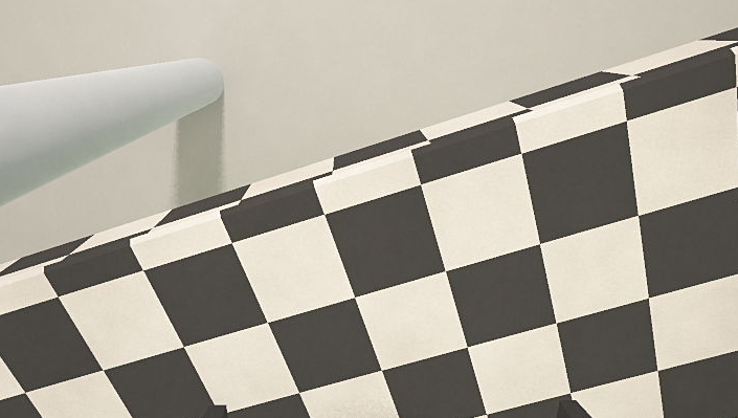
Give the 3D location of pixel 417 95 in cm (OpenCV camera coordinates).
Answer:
(9.7, -22.9, 95.6)

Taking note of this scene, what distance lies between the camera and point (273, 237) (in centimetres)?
17.3

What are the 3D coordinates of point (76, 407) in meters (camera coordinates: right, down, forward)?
(-0.124, 0.084, 0.195)

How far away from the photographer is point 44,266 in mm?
175

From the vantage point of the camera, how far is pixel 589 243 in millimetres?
180

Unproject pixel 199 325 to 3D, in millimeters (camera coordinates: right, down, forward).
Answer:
(-67, 46, 184)

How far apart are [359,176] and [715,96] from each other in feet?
0.401

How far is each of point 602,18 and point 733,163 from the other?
0.889 meters

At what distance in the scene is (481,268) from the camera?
181mm

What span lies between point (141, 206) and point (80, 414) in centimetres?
89.8

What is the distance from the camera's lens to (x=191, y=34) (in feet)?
2.932

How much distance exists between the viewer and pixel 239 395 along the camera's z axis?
19.7 cm

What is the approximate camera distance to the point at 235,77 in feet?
3.035

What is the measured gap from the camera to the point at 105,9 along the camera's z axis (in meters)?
0.871

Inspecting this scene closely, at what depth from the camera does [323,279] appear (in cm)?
18.0

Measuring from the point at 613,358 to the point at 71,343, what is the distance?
221 mm
